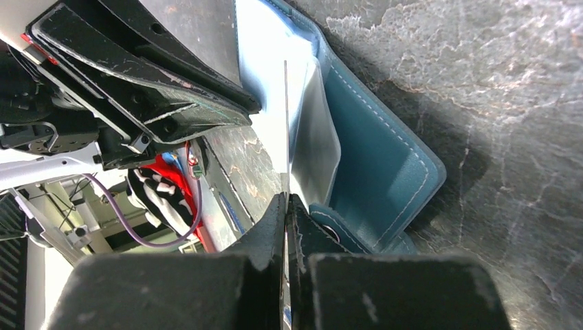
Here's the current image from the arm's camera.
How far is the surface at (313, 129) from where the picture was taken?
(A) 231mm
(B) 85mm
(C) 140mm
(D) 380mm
(C)
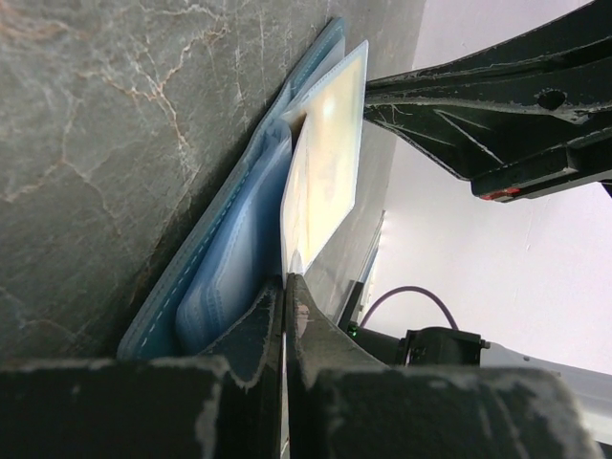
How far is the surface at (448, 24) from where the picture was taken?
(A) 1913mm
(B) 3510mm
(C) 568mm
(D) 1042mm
(C)
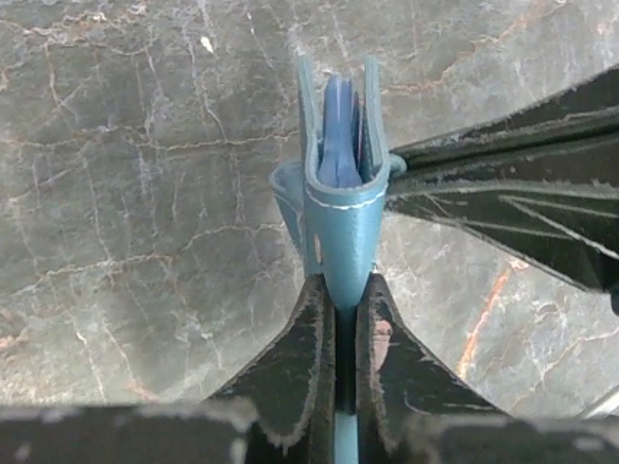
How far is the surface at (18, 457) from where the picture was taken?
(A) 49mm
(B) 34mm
(B)
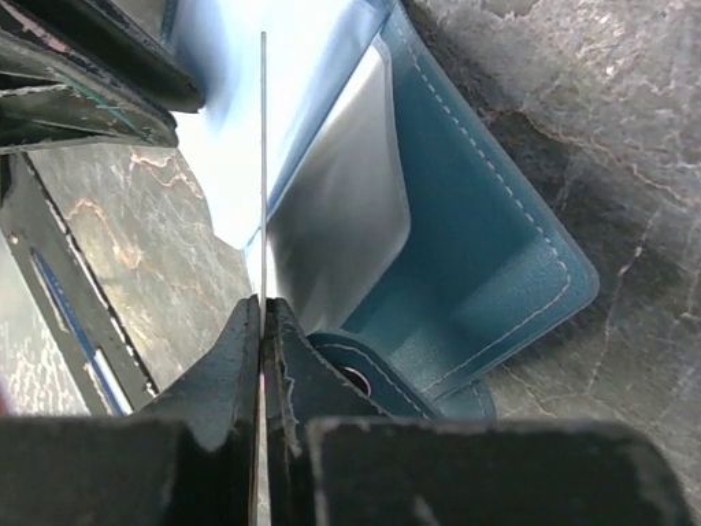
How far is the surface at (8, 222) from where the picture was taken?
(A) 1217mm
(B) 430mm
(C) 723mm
(B)
